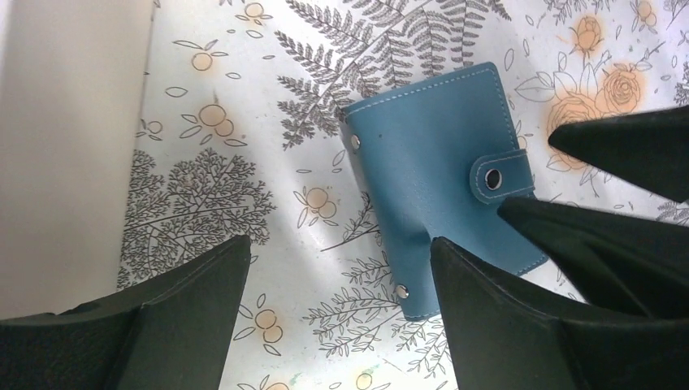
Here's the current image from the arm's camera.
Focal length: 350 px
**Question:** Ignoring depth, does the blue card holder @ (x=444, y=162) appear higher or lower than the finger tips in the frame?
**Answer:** higher

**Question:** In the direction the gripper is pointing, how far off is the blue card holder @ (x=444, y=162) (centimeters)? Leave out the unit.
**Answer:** 3.0

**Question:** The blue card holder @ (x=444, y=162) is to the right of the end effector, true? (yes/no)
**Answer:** yes

